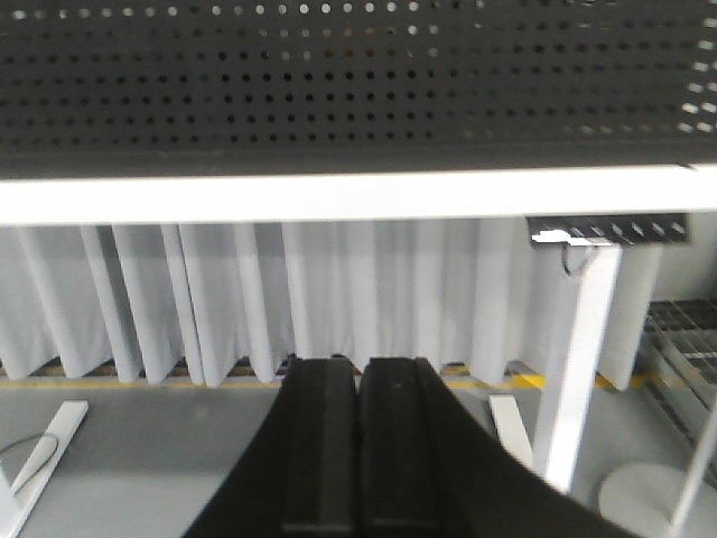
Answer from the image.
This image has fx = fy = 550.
Query: Is the spot at (149, 480) or the white table leg seen at (578, 358) the nearer one? Format: JSON
Result: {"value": "white table leg seen at (578, 358)"}
Query: checking depth order, the spot at (495, 327) or the spot at (558, 232) nearer the camera? Format: JSON
Result: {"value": "spot at (558, 232)"}
Query: Which is at a greater distance from the camera, the pegboard seen at (360, 79) or the spot at (36, 383)? Format: JSON
Result: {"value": "spot at (36, 383)"}
